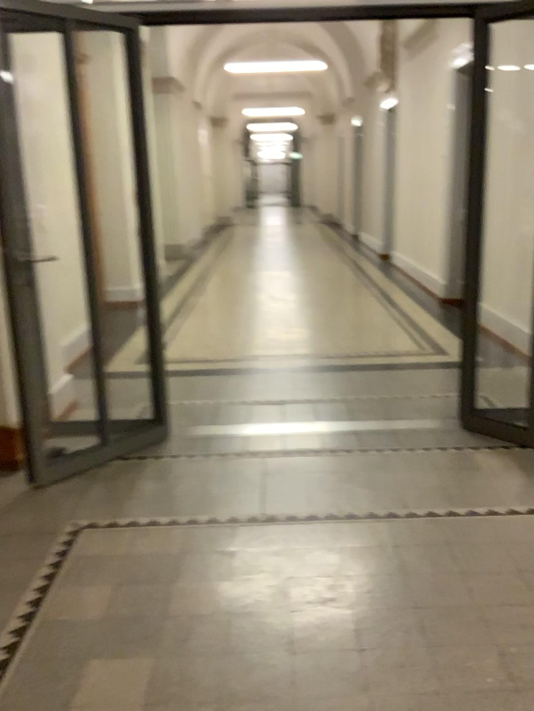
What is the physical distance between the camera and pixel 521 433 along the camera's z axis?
146 inches

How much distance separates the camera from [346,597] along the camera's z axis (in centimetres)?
241

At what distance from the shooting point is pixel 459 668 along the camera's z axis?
2037 millimetres

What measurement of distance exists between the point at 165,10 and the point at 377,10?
1.04 meters

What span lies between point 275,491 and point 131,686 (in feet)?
4.21

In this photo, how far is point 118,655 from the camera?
85.3 inches

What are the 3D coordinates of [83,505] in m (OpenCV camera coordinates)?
(-0.78, 0.64, 3.15)

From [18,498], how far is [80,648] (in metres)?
1.18

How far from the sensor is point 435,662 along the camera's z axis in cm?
207

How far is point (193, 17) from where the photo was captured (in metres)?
3.54

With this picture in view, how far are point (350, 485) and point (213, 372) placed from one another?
1914 mm

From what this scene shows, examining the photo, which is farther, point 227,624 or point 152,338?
point 152,338

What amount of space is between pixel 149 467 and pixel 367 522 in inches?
45.3

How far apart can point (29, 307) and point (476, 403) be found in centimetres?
249

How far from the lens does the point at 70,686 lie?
2042 millimetres

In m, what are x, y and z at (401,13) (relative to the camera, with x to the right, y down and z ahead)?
(0.66, -1.69, 3.59)

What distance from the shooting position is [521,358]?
4.94 m

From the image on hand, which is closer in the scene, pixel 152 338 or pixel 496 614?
pixel 496 614

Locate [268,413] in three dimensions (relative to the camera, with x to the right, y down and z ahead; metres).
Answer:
(0.01, 0.33, 4.19)

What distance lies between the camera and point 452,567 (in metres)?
2.56
